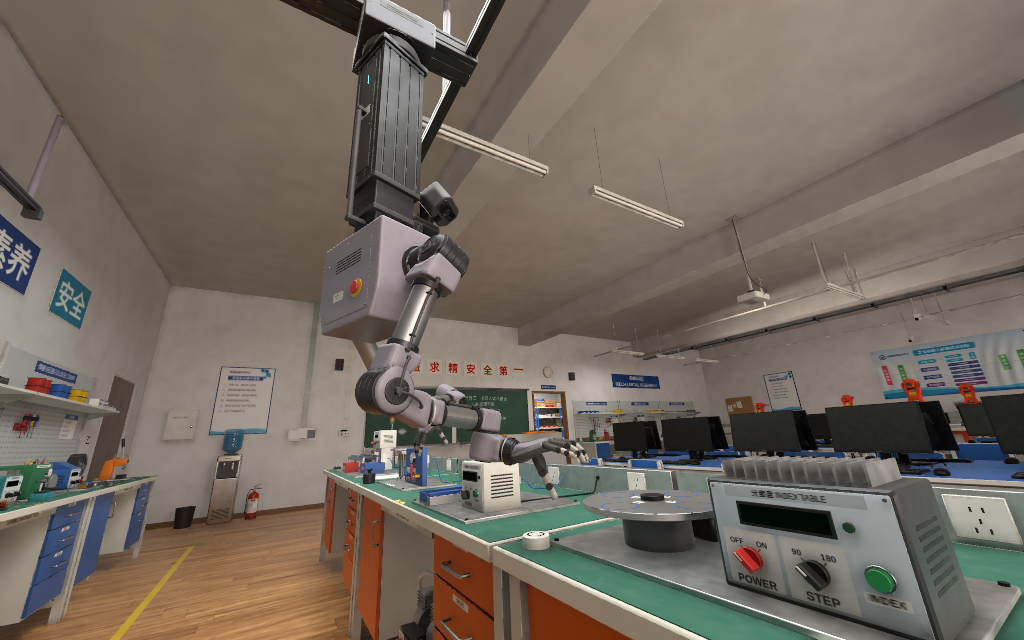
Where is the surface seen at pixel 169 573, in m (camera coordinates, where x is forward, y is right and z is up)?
(3.416, -3.154, -2.334)

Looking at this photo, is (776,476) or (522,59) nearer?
(776,476)

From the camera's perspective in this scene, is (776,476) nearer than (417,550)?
Yes

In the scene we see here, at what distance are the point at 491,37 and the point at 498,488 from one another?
296.8 cm

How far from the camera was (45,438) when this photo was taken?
3.425m

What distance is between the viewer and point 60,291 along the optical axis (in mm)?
3391

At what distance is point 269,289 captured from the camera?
673.2cm

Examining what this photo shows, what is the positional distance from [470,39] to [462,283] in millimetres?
5609

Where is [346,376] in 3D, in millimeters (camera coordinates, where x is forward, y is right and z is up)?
(7395, -3299, -1126)

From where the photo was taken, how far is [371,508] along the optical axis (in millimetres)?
2099

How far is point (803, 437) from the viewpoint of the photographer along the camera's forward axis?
9.811 ft

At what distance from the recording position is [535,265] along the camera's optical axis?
6301mm

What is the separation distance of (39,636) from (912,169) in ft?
26.123

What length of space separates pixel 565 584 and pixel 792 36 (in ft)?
12.758

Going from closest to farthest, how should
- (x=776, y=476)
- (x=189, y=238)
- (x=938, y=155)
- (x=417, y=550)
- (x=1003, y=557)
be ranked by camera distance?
(x=776, y=476) < (x=1003, y=557) < (x=417, y=550) < (x=938, y=155) < (x=189, y=238)

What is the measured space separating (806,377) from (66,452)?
49.698ft

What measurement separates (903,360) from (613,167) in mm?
10540

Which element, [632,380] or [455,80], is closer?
[455,80]

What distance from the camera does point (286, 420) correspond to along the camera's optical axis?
21.898 feet

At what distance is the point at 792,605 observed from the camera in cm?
48.7

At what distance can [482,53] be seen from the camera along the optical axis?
277.8 cm

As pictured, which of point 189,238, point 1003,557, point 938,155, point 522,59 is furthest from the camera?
point 189,238

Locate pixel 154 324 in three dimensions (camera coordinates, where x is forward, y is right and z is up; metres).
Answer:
(5.863, -5.650, -0.071)
